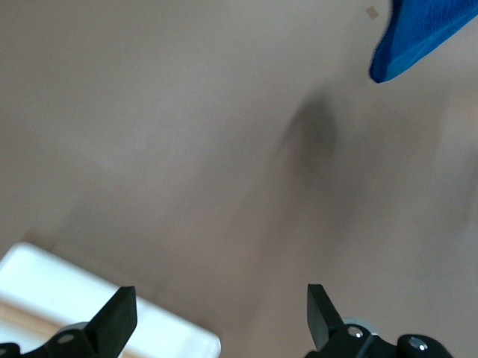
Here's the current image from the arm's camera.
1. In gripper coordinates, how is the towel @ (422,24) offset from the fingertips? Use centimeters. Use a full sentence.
Seen from the gripper's frame, the fingertips reach the towel by moving 17.2 centimetres right, 19.5 centimetres up and 11.0 centimetres forward.
